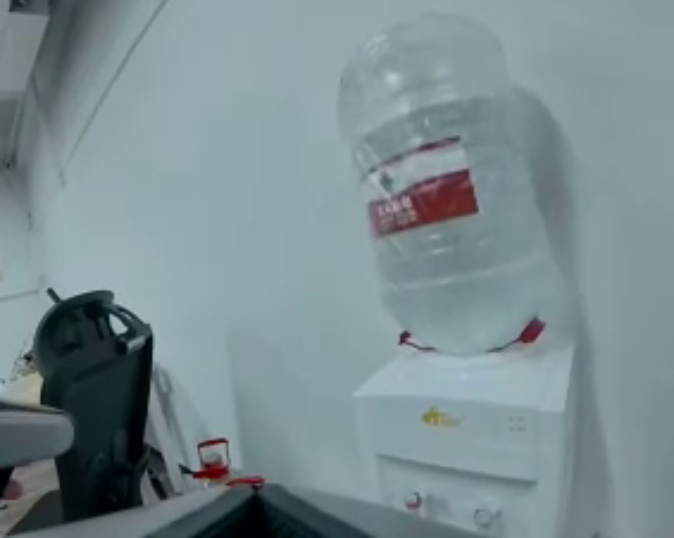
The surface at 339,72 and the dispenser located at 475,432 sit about 74 centimeters from each other.
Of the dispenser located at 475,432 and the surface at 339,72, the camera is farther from the surface at 339,72.
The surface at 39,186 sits 260 centimeters from the camera.
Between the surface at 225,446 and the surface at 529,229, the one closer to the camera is the surface at 529,229.
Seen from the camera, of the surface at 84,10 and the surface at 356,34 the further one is the surface at 84,10.
